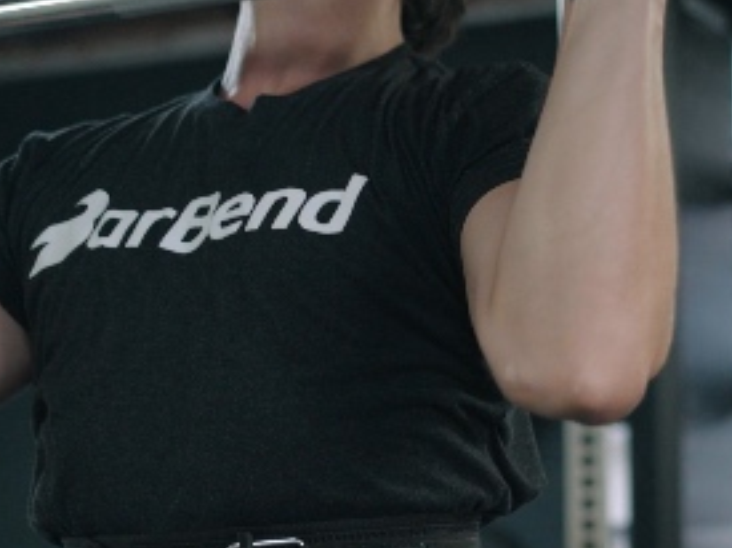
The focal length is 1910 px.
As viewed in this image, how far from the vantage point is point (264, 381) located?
1.38 m

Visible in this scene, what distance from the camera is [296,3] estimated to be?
1658mm

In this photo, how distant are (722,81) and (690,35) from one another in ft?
0.65

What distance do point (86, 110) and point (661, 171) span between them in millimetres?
3462

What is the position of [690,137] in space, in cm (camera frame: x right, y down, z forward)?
(55, -23, 322)

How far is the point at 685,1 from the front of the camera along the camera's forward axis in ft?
10.6

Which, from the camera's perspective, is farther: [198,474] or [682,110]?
[682,110]

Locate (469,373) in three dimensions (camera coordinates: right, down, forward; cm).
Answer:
(8, 7, 142)

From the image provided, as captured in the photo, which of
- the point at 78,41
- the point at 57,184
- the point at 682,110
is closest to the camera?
the point at 57,184

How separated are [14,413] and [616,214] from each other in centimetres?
348

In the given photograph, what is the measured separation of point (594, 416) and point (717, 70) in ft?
7.44

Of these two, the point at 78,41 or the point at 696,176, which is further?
the point at 78,41

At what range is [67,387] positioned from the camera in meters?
1.47

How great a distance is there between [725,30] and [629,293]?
2340 mm

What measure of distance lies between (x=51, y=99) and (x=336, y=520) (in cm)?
342

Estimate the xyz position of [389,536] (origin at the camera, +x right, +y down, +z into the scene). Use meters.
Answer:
(0.02, 0.19, 1.38)

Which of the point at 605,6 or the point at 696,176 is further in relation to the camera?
the point at 696,176

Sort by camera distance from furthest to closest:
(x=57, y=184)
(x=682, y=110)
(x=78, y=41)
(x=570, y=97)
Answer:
(x=78, y=41) > (x=682, y=110) > (x=57, y=184) > (x=570, y=97)

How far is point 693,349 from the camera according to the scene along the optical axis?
317 centimetres

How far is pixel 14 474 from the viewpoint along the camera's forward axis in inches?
178

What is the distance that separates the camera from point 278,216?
1427 mm

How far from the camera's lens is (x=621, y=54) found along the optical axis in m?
1.26

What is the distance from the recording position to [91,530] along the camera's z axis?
57.3 inches
